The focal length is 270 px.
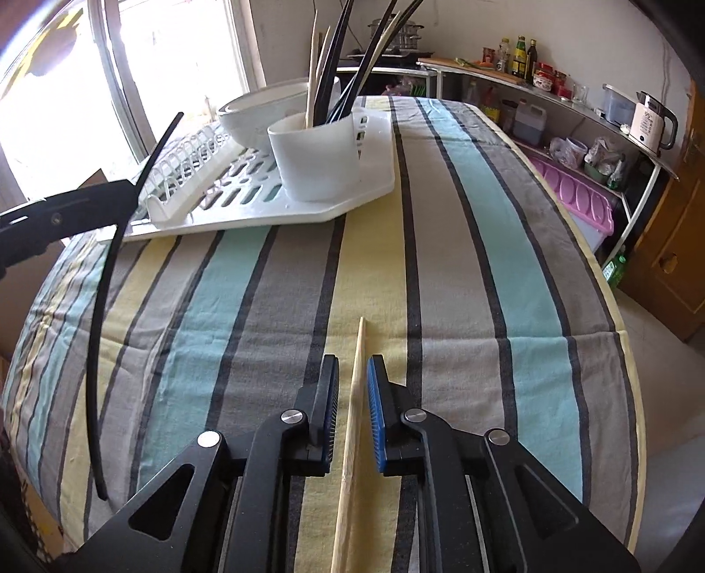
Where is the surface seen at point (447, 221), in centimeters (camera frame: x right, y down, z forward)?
(7.6, -5.8, 19.7)

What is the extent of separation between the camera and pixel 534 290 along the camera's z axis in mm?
153

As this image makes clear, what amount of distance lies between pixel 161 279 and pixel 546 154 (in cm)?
151.6

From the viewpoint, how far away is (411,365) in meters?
0.13

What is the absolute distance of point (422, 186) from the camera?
228mm

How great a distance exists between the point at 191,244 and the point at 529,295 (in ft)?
0.89

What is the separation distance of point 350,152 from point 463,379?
0.17 m

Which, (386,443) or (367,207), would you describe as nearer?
(386,443)

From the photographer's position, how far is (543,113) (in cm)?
81.9

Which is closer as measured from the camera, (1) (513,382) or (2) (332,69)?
(1) (513,382)

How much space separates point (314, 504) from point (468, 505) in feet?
0.28

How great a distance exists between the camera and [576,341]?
127mm

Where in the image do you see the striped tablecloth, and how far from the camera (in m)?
(461,247), 0.180 m

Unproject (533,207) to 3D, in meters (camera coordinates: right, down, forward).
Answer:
(0.172, -0.083, 0.203)

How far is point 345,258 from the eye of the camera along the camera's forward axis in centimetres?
18.1

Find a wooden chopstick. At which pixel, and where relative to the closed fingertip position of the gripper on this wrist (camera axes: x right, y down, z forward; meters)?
[352,405], offset (0.000, 0.017, -0.004)

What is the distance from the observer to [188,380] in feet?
0.45

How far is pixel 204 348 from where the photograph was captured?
0.15 meters

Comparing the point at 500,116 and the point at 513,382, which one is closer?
the point at 513,382
